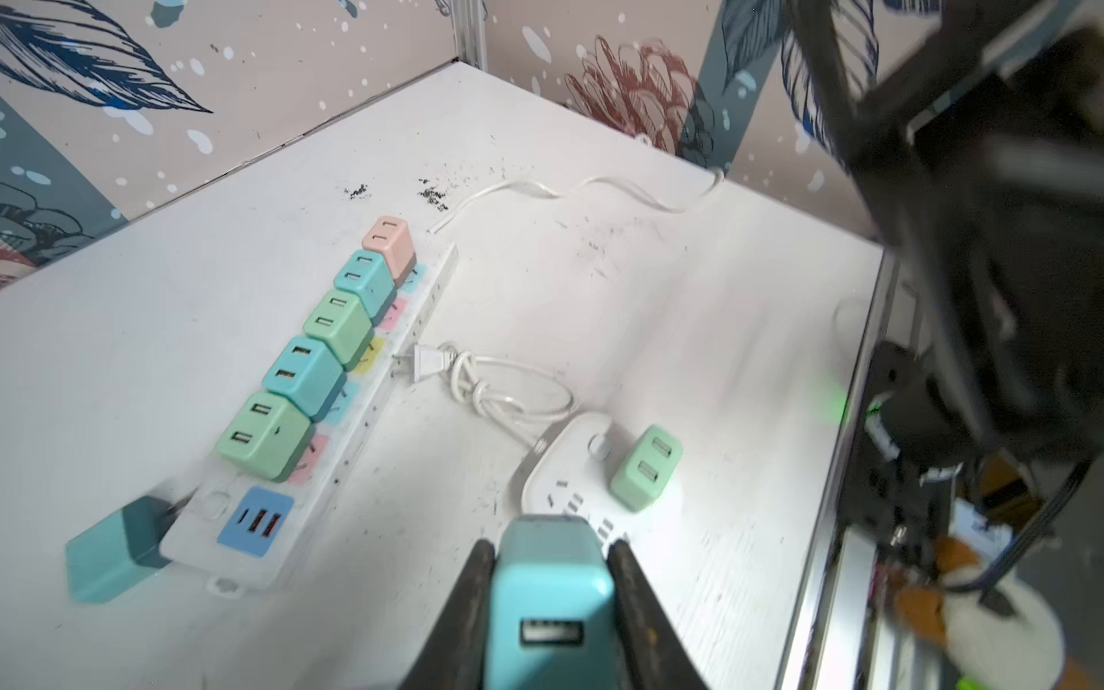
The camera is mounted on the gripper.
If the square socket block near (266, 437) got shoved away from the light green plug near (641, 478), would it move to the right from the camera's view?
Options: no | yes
no

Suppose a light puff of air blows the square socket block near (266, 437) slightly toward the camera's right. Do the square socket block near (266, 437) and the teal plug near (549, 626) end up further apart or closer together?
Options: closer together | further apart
closer together

